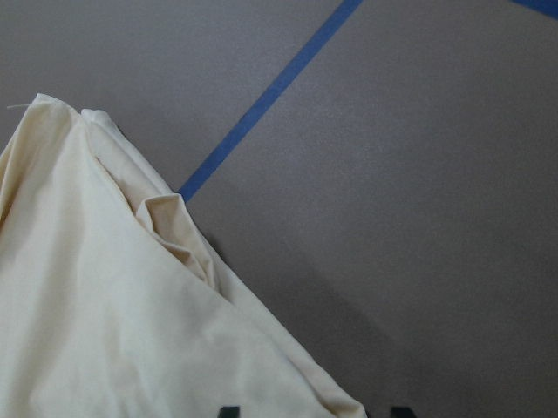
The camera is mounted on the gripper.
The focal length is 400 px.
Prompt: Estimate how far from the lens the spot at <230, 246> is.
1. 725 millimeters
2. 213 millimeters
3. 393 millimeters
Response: 2

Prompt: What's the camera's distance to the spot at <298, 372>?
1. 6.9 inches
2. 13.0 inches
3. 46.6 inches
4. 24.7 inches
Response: 1

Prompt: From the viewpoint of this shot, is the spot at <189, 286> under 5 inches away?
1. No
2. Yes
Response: 1

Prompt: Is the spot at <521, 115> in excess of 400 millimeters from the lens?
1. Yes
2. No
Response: 2

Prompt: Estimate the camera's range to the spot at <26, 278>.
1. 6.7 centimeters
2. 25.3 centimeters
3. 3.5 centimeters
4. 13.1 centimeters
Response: 2

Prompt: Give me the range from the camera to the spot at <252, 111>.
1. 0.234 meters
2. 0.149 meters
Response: 1

